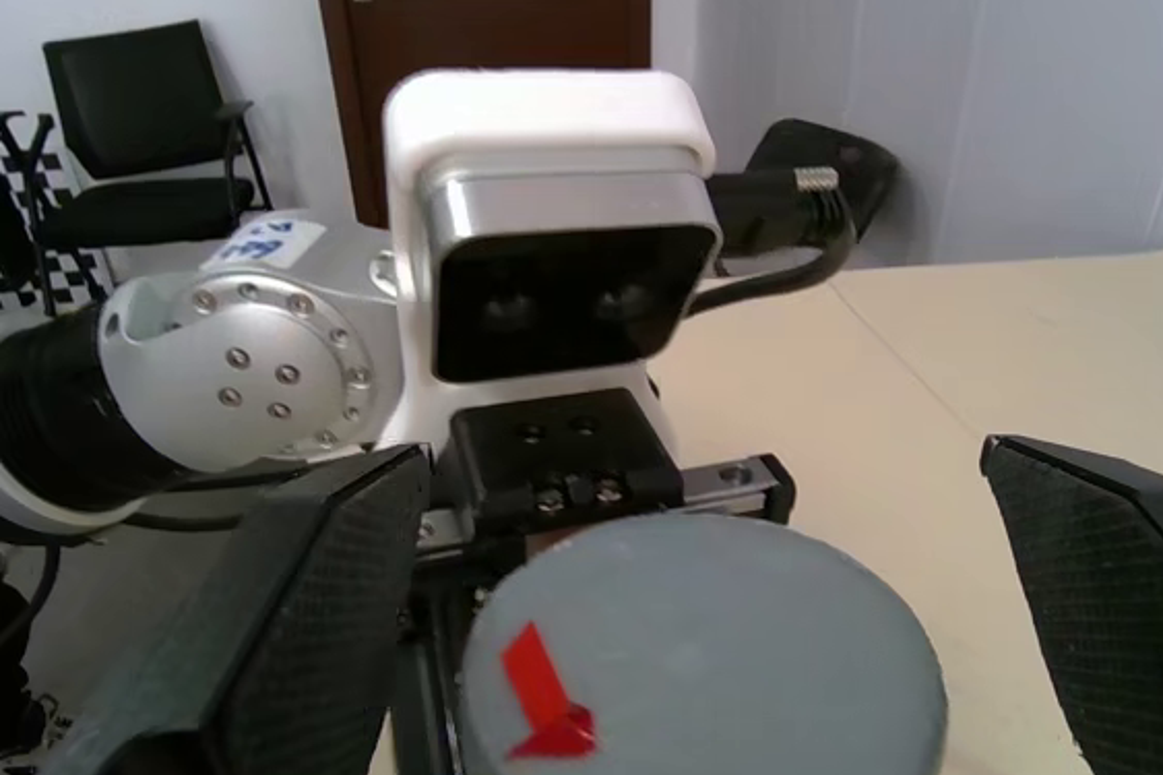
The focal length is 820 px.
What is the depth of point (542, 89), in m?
0.114
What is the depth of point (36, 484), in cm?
22.4
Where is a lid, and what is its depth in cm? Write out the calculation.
Location: (693, 709)
Opposite edges: (457, 709), (947, 709)
Size in the image = 947 − 457 = 490 px
Real size ≈ 4.6 cm
Depth = focal length × real size ÷ size in the image = 820 × 4.6 ÷ 490 = 7.7 cm
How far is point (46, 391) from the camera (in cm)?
21.3
